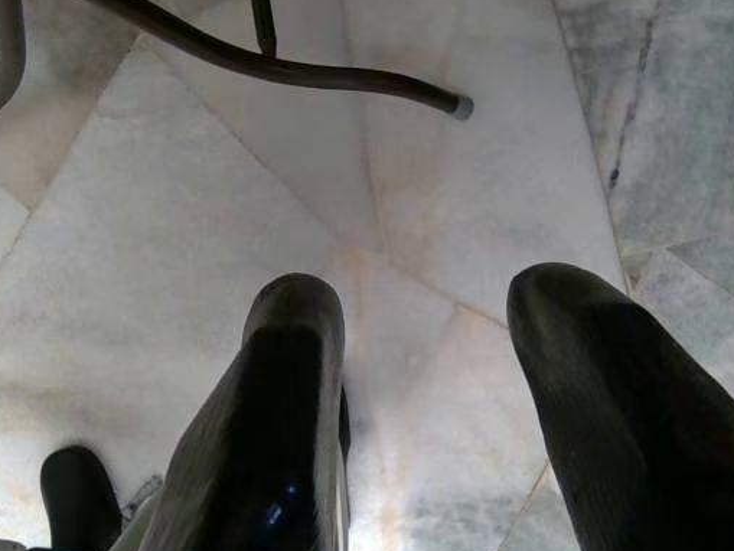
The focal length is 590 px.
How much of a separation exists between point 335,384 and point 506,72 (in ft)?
2.167

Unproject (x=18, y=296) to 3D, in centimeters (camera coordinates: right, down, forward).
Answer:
(-38.3, 2.3, 63.4)

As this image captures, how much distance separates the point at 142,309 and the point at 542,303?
610 mm

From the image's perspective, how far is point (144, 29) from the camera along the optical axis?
39.9 centimetres

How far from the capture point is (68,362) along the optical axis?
0.626 m

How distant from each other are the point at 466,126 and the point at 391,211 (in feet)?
0.424

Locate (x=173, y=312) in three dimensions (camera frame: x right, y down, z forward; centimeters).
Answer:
(-21.1, 4.1, 63.4)

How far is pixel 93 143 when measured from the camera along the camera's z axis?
651mm

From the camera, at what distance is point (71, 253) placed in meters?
0.640

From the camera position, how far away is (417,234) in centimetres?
64.9

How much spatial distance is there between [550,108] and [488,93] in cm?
7.2

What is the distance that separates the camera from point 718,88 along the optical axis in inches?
26.79

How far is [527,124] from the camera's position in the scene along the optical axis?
0.665m

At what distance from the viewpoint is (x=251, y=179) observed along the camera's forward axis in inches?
25.63

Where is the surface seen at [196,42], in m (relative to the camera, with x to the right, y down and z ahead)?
(-0.126, -0.172, 0.433)

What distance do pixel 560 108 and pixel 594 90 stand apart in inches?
1.85

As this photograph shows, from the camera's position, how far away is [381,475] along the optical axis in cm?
62.4

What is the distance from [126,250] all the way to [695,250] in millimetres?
632
